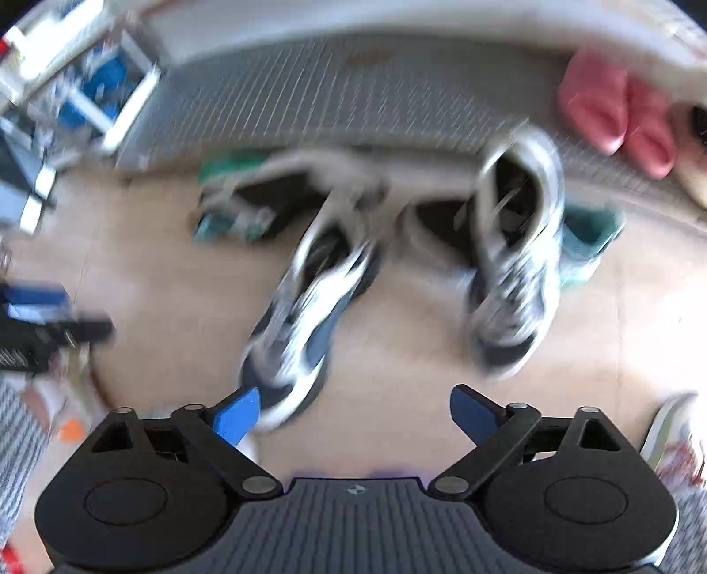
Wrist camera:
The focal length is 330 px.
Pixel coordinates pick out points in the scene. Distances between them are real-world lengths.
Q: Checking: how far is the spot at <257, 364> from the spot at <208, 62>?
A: 624 millimetres
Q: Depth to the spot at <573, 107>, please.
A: 312 millimetres
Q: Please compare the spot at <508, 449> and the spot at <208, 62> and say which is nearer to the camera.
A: the spot at <508, 449>
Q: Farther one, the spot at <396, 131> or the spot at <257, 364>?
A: the spot at <396, 131>
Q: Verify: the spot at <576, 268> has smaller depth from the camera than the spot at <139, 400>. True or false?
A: true
